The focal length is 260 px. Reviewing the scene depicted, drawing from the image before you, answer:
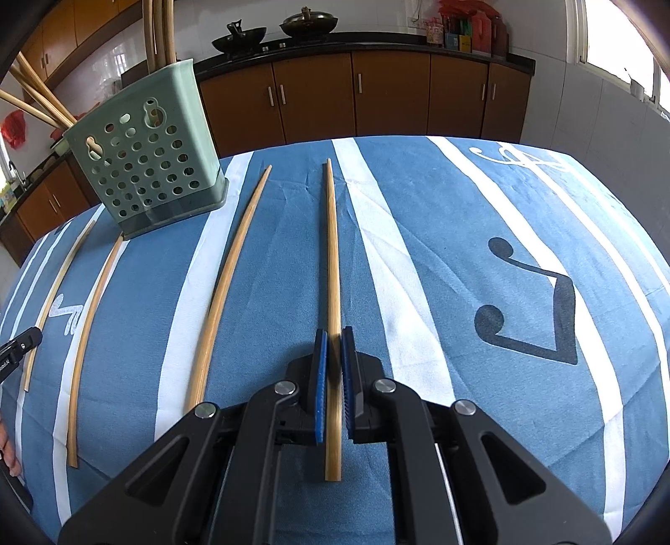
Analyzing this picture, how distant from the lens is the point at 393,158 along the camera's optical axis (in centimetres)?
26.0

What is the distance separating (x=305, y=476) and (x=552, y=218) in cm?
29.1

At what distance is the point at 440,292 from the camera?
5.72 inches

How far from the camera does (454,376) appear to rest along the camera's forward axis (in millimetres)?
112

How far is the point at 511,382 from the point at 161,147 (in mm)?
292

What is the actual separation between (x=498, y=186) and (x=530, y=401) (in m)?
0.214

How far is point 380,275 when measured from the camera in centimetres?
15.7

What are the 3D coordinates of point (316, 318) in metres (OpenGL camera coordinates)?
(-0.010, -0.025, -0.140)

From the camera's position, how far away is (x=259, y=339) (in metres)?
0.134

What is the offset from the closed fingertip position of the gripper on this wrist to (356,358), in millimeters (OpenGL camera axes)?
(7, 4, 34)

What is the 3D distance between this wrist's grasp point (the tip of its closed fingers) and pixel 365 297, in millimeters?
33

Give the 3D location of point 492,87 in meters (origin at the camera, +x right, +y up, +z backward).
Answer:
(0.902, 1.062, -0.988)

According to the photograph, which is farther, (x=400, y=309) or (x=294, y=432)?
(x=400, y=309)

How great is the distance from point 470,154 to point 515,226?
144 millimetres

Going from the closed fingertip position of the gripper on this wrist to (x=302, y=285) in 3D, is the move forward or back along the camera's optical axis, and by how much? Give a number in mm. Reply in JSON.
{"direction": "forward", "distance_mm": 27}

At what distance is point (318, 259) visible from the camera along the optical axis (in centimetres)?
16.9

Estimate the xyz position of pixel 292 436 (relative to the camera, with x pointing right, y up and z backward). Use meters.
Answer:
(-0.013, -0.048, -0.065)

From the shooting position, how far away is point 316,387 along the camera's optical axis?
80 mm

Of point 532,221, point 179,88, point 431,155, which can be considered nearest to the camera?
point 179,88

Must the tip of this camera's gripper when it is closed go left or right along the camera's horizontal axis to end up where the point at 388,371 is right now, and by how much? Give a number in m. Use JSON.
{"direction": "right", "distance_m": 0.025}

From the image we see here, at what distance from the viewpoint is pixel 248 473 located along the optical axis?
0.142 ft

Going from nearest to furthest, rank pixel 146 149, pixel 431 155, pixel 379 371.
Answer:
pixel 379 371
pixel 146 149
pixel 431 155

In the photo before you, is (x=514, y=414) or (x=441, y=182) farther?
(x=441, y=182)

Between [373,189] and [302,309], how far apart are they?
13.2 centimetres

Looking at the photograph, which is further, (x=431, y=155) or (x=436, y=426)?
(x=431, y=155)

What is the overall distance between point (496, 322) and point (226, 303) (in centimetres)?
16.4

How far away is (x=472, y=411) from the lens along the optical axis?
61 millimetres
